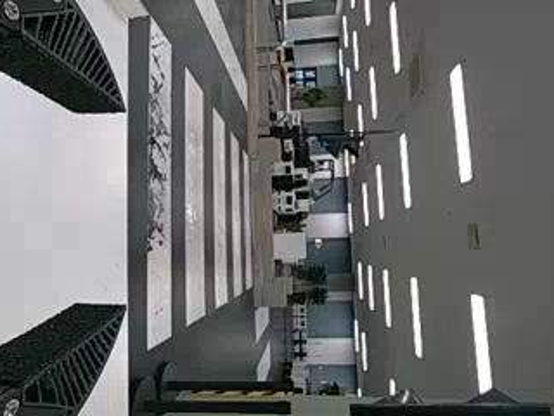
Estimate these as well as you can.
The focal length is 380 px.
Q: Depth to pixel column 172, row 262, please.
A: Approximately 279.4 cm.
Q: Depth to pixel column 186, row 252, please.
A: Approximately 310.1 cm.
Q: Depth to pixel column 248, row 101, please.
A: Approximately 673.0 cm.
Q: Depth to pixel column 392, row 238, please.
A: Approximately 780.0 cm.
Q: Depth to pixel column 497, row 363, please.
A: Approximately 348.7 cm.
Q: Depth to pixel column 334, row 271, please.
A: Approximately 1334.4 cm.
